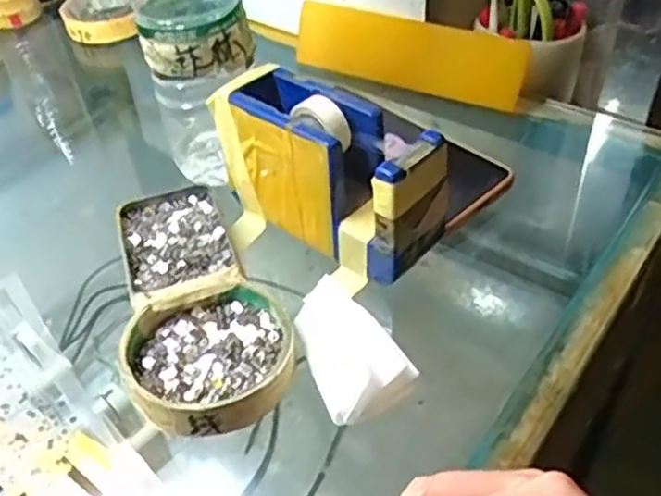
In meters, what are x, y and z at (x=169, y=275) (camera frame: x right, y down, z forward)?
(-0.090, 0.015, 0.389)

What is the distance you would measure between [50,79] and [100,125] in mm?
168

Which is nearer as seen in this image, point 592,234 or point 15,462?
point 15,462

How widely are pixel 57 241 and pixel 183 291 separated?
38.3 centimetres

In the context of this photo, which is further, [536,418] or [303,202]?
[303,202]

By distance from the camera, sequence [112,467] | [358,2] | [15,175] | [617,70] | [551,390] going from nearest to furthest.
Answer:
1. [112,467]
2. [551,390]
3. [617,70]
4. [358,2]
5. [15,175]

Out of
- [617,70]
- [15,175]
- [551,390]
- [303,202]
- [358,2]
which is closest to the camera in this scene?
[551,390]

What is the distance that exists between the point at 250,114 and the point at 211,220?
73mm

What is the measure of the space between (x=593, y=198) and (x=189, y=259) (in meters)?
0.34

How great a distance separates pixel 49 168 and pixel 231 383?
597 millimetres

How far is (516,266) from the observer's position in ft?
2.03

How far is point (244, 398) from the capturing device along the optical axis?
1.037ft

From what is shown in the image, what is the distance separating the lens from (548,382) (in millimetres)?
338

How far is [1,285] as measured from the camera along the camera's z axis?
0.40 m

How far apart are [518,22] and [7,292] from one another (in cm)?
41.4

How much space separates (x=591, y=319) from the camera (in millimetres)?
364

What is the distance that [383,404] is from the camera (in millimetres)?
324

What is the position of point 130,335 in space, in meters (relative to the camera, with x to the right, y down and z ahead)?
(-0.100, 0.044, 0.346)

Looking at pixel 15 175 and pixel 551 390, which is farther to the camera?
pixel 15 175

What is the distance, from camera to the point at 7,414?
328mm

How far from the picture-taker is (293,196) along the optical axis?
39.1cm

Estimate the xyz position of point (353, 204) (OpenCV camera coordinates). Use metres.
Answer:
(0.013, -0.024, 0.382)

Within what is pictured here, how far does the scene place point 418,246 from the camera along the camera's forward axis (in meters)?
0.37
